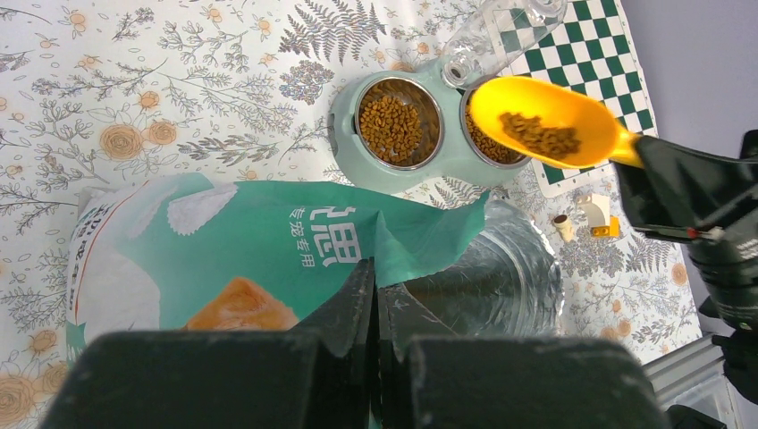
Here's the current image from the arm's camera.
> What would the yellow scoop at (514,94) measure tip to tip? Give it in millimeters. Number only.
143
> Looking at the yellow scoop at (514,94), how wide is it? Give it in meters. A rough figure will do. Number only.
0.06
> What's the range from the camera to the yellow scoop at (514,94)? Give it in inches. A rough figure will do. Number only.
12
